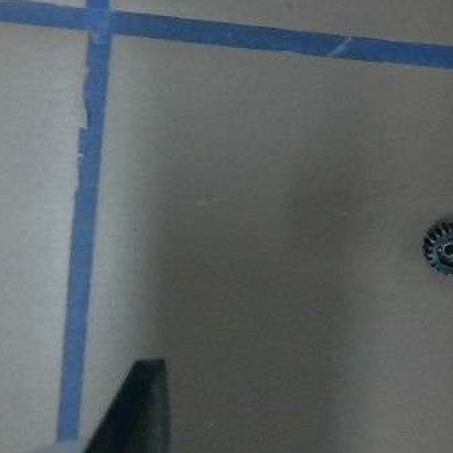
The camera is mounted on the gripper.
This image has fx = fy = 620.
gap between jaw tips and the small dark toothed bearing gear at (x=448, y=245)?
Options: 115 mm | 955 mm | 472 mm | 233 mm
115 mm
